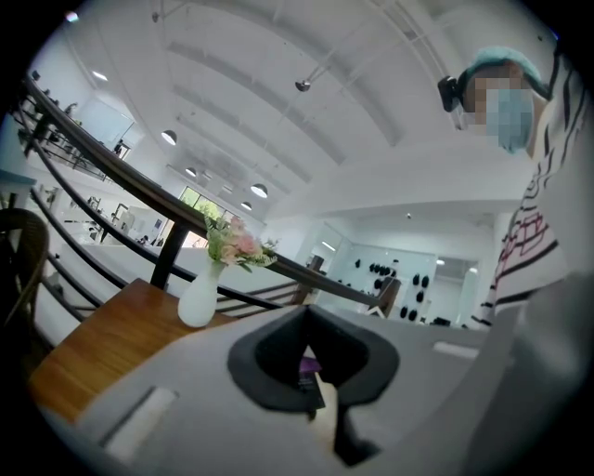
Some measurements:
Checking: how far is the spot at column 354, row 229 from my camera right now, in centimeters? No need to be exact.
The spot at column 354, row 229 sits about 511 cm away.
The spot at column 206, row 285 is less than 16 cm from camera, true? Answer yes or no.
No
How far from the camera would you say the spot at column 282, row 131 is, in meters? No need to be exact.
That's 3.26 m.
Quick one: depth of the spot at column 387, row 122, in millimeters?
It's 2173 mm away.
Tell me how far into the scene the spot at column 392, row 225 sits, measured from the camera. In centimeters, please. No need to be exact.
The camera is 406 cm from the spot at column 392, row 225.
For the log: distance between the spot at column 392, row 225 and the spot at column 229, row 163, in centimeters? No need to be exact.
Around 599 cm.
